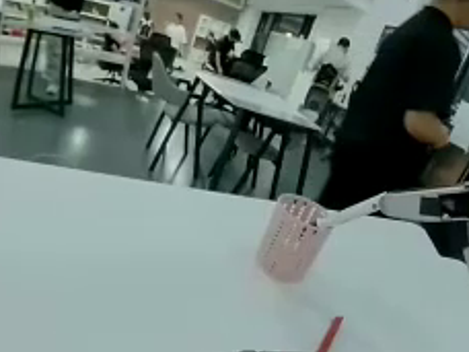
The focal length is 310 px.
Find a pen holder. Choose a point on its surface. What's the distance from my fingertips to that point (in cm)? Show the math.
Where the fingertips would meet: pixel (276, 342), depth: about 11.0 cm
Pen holder: pixel (291, 243), depth: about 42.2 cm
Ahead = object depth - fingertip depth = 42.2 - 11.0 = 31.2 cm
Right of the fingertips: about 4.1 cm
Down from the fingertips: about 0.8 cm
Distance = sqrt(ahead^2 + right^2 + down^2) = sqrt(31.2^2 + 4.1^2 + 0.8^2) = 31.5 cm
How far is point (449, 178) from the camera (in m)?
3.506
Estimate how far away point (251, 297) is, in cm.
39.0
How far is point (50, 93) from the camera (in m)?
2.725
